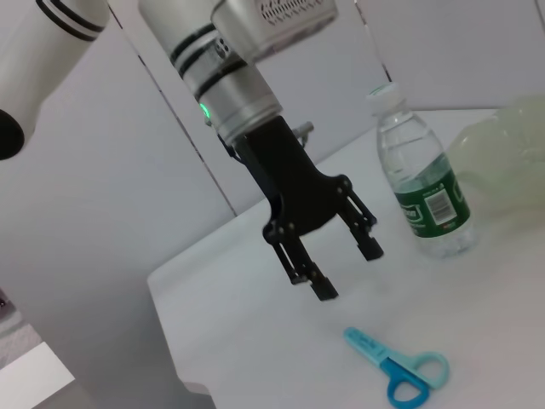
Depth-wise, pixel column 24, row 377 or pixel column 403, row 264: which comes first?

Pixel column 403, row 264

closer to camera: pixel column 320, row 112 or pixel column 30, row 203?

Pixel column 30, row 203

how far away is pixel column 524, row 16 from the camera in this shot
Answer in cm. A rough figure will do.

66 cm

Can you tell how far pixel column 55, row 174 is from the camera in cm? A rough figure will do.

86 cm

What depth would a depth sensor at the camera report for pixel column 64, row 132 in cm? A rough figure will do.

85 cm

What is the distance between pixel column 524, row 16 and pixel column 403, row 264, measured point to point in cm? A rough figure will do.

37 cm

